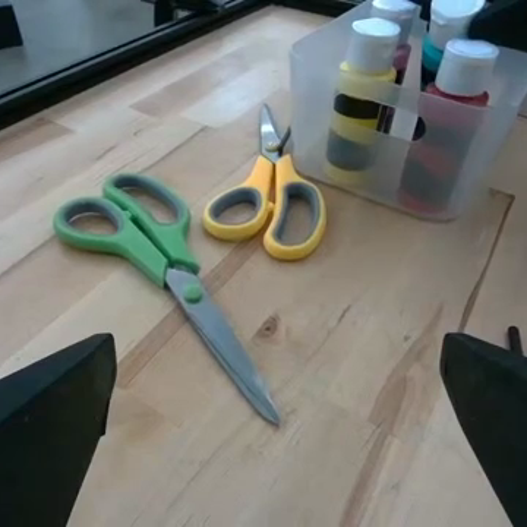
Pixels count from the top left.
Q1. In a Ken Burns effect going from the green scissors located at (148, 240) to the yellow-handled scissors located at (274, 170), does the view drift right or left?
[A] left [B] right
A1. B

Q2. To stop the yellow-handled scissors located at (274, 170) from being pushed sideways into the green scissors located at (148, 240), which side of the yellow-handled scissors located at (274, 170) should a stopper go on, left or right, as the camera sees it?
[A] left [B] right
A2. A

